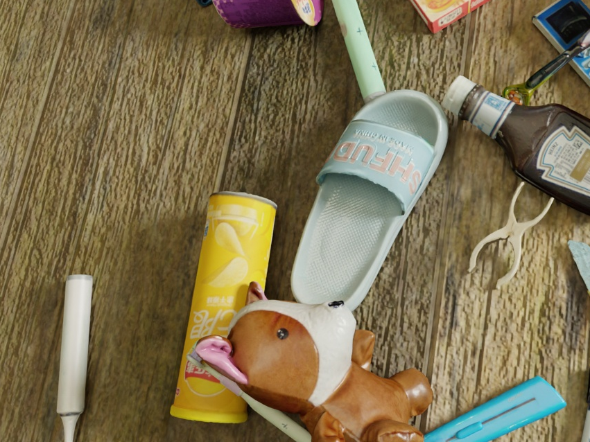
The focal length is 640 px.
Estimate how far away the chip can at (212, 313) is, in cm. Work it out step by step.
Opposite edges: (241, 192), (209, 423)
True span across the line of sight ≈ 22.7 cm
Span in pixels = √((241 − 209)² + (423 − 192)²) = 233 px
Depth = focal length × true span / span in pixels = 640 × 22.7 / 233 = 62.4 cm
